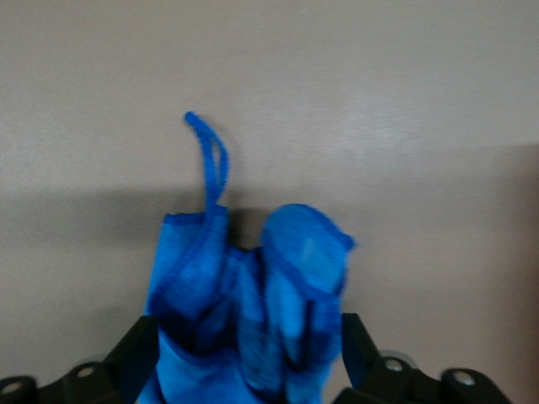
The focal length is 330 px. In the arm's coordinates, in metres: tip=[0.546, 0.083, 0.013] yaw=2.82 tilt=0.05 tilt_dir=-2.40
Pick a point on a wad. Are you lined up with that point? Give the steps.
Wad: pixel (253, 303)
Going straight down, the gripper lands at: (250, 321)
Error right in the image ≈ 0.002 m
Error up in the image ≈ 0.017 m
Image right, in the arm's axes = (cos(yaw), sin(yaw)) = (cos(2.82), sin(2.82)) = (-0.949, 0.316)
Image up, in the arm's axes = (-sin(yaw), cos(yaw)) = (-0.316, -0.949)
Move = error right · image right + error up · image up = 0.002 · (-0.949, 0.316) + 0.017 · (-0.316, -0.949) = (-0.007, -0.016) m
Target = tip + move = (0.546, 0.083) + (-0.007, -0.016) = (0.539, 0.067) m
Length of the move = √((-0.007)² + (-0.016)²) = 0.017 m
Lined up (within 0.02 m)? 0.017 < 0.02, so yes
